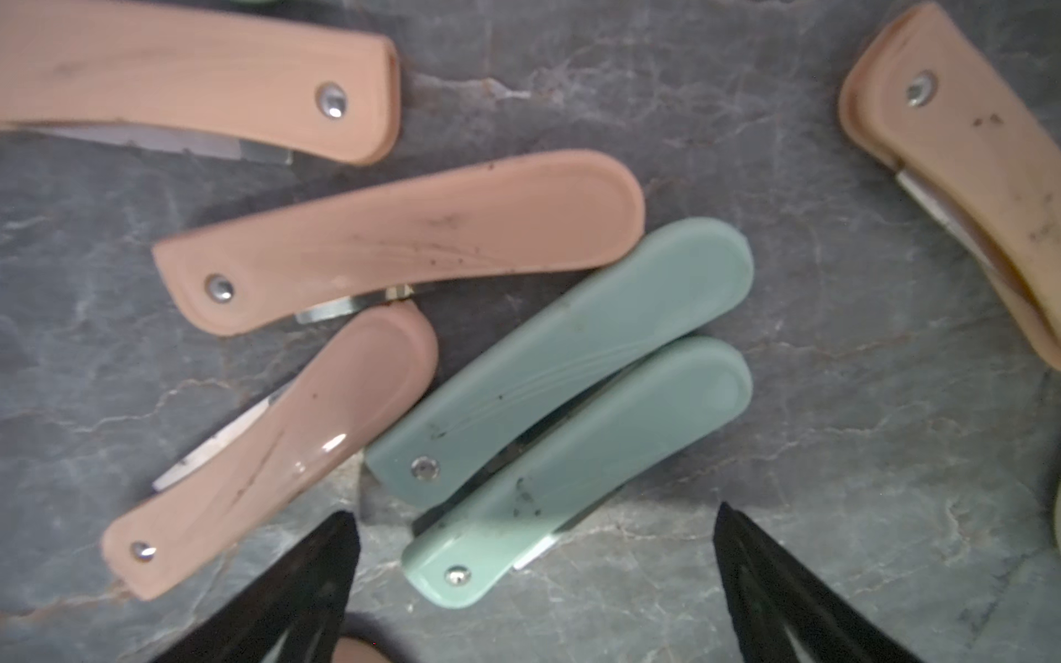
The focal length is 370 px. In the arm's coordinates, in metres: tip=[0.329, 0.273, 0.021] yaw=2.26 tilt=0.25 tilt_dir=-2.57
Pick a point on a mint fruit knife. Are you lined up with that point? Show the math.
Mint fruit knife: pixel (683, 392)
Going straight down, the gripper lands at: (533, 536)
Error right in the image ~ 0.036 m
Error up in the image ~ 0.037 m
Image right, in the arm's axes = (cos(yaw), sin(yaw)) = (cos(2.26), sin(2.26)) = (-0.636, 0.772)
Image up, in the arm's axes = (-sin(yaw), cos(yaw)) = (-0.772, -0.636)
Move = error right * image right + error up * image up = 0.036 * (-0.636, 0.772) + 0.037 * (-0.772, -0.636) = (-0.051, 0.004) m
Goal = tip + move = (0.329, 0.273) + (-0.051, 0.004) = (0.278, 0.277) m
Distance to move = sqrt((-0.051)**2 + 0.004**2) = 0.051 m
Lined up (within 0.02 m)? 0.051 >= 0.02, so no
